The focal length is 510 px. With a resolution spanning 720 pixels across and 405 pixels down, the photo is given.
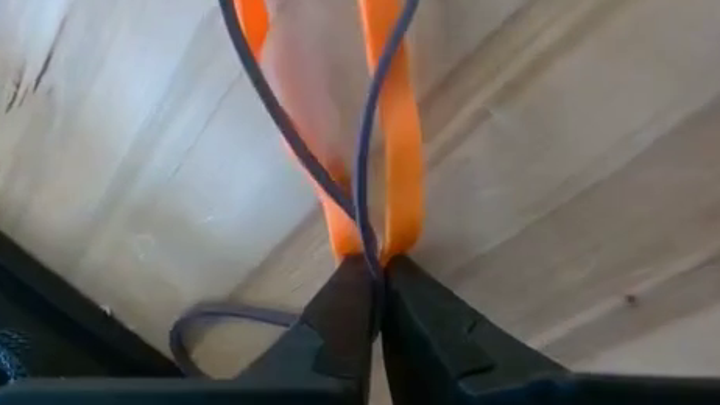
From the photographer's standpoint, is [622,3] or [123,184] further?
[123,184]

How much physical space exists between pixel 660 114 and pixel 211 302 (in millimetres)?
108

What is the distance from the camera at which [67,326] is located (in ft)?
0.454

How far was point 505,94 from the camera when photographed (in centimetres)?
8.6

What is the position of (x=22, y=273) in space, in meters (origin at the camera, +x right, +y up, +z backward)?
(-0.093, -0.020, -0.133)

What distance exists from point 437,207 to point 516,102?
26 mm

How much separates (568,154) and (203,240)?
0.082 m

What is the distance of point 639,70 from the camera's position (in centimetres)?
7.9

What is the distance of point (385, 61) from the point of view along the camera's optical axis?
8.2cm

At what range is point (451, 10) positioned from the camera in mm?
80

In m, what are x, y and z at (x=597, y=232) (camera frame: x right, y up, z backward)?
(0.044, -0.006, -0.096)

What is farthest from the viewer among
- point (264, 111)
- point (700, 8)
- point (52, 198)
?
point (52, 198)

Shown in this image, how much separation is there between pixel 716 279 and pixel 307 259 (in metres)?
0.080

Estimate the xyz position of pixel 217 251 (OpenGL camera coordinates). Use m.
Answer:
(-0.035, -0.012, -0.121)

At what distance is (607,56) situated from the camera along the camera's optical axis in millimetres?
79

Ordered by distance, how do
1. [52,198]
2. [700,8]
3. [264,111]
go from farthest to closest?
1. [52,198]
2. [264,111]
3. [700,8]

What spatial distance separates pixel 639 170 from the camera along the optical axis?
8.8 centimetres

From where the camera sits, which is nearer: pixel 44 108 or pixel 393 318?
pixel 393 318

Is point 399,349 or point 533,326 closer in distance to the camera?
point 399,349

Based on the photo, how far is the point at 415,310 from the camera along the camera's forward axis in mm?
78

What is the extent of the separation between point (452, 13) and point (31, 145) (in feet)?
0.332

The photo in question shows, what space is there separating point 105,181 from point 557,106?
0.099 m

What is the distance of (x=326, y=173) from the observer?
97 mm
